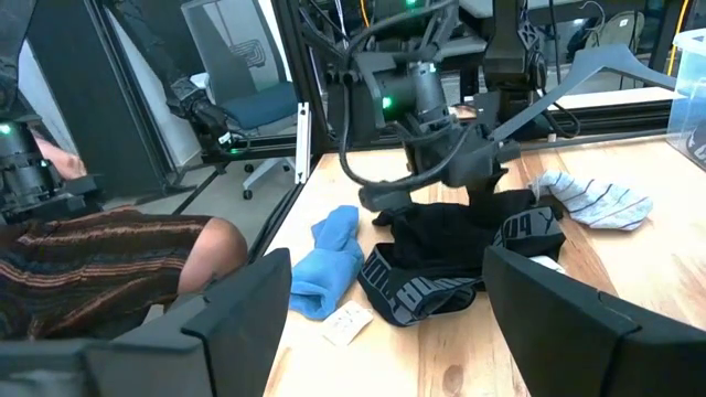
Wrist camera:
<question>I want to know how far the spot at pixel (130, 323) is from the camera. Tell me briefly.</question>
<answer>Depth: 45.3 centimeters.</answer>
<question>Estimate the camera's range to the spot at pixel (106, 83). Tell me briefly.</question>
<answer>Roughly 219.4 centimeters from the viewpoint.</answer>
<question>Camera distance of the spot at pixel (70, 128)? Tell me briefly.</question>
<answer>Estimated at 234.3 centimeters.</answer>
